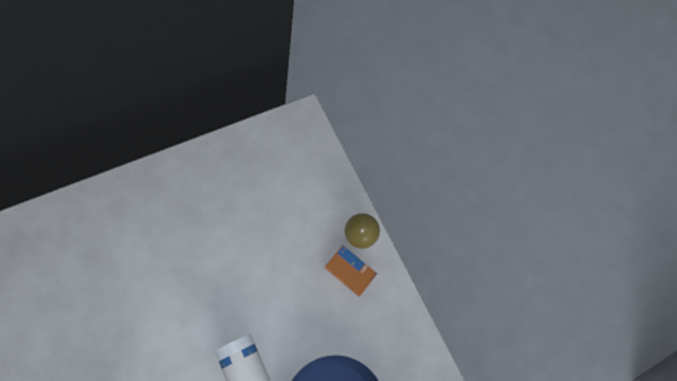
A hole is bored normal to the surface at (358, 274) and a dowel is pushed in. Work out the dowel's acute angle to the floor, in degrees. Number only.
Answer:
90
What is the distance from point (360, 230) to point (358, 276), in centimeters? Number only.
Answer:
7.7
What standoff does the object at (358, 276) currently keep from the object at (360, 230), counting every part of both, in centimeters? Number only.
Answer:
0.9
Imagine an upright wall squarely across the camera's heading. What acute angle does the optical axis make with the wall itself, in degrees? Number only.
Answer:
20
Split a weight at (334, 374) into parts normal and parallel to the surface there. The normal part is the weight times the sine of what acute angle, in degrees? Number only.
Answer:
90
